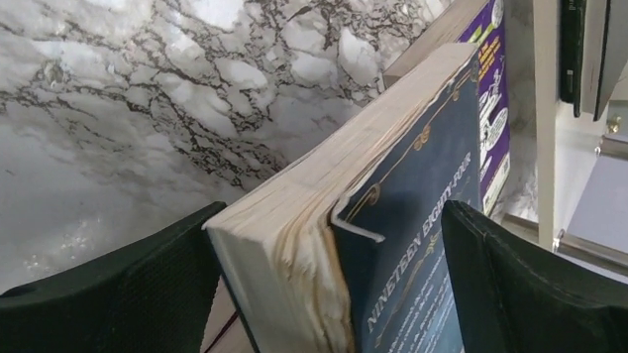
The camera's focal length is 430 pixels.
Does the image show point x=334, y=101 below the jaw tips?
no

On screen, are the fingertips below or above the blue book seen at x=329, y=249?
above

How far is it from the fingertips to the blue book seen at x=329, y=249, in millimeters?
44 millimeters

